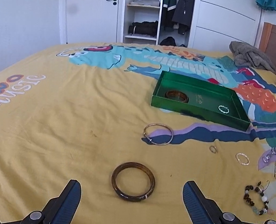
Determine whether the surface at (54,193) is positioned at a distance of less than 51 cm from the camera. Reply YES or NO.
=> YES
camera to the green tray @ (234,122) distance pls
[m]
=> It's 0.414 m away.
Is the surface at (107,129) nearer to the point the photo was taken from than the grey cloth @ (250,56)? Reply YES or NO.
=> YES
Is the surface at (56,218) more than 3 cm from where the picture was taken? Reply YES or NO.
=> YES
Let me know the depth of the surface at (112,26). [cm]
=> 212.1 cm or so.
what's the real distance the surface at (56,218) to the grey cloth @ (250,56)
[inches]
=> Somewhere around 44.9 in.
